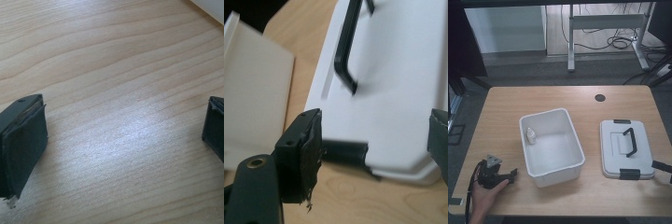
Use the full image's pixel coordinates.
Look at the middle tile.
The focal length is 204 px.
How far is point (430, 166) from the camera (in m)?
0.134
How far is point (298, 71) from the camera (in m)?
0.388
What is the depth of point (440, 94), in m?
0.141
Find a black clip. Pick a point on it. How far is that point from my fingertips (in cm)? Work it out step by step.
Where the fingertips would meet: at (374, 123), depth ≈ 11.2 cm
Black clip: at (344, 151), depth ≈ 17.6 cm
Forward = object depth − fingertip depth = 17.6 − 11.2 = 6.4 cm
Right of the fingertips ≈ -2.0 cm
Down from the fingertips ≈ 2.8 cm
Total distance = √(forward² + right² + down²) = √(6.4² + (-2.0)² + 2.8²) = 7.3 cm
